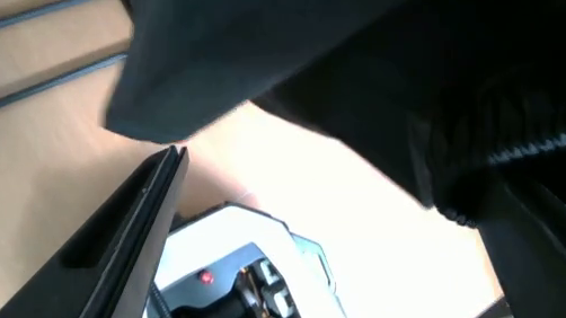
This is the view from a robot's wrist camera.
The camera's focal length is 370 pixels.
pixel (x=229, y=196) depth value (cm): 110.4
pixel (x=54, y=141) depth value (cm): 92.4
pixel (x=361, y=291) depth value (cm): 129.4
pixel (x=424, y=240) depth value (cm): 144.7
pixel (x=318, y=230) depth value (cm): 123.3
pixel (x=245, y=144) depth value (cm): 114.1
